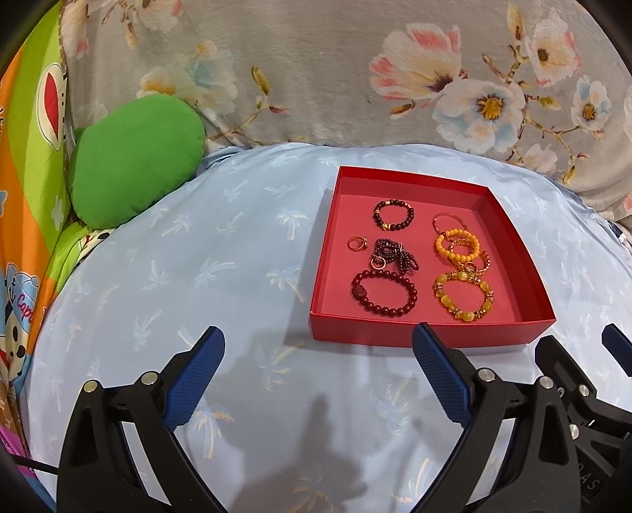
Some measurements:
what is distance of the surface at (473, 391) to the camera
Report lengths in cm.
5.9
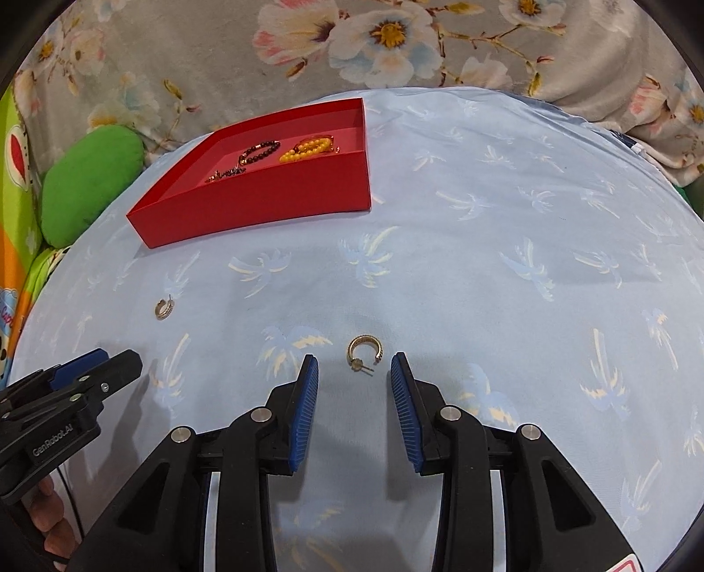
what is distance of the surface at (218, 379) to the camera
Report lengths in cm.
13.6
